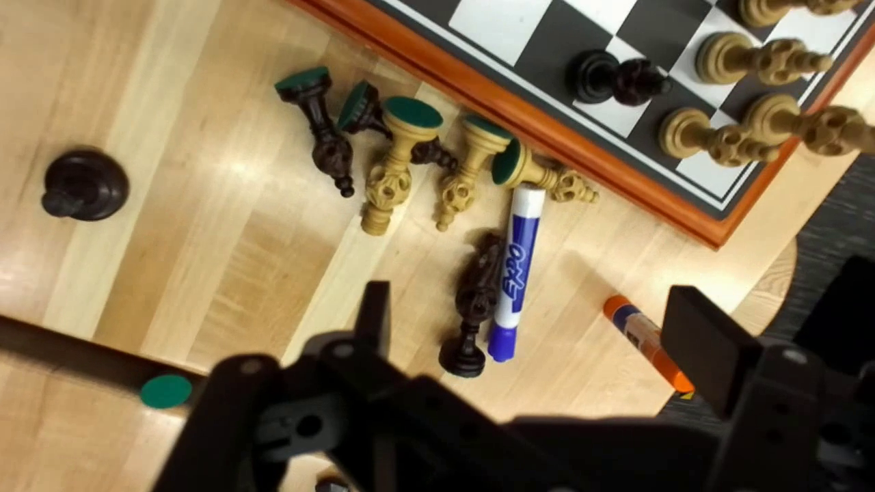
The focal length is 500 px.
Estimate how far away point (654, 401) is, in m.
0.389
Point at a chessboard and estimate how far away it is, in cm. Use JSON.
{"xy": [659, 197], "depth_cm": 30.2}
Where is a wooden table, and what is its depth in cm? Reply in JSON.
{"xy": [260, 266], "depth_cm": 29.1}
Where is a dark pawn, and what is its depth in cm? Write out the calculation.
Location: (87, 184)
Endpoints: (81, 220), (92, 148)
Size in the image = √((92 - 81)² + (220 - 148)²) = 73 px
Real size ≈ 3.6 cm
Depth = focal length × real size / size in the image = 500 × 3.6 / 73 = 24.7 cm
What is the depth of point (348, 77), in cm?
26.2
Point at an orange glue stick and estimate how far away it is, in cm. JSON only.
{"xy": [646, 342], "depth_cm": 30.4}
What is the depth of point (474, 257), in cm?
31.4
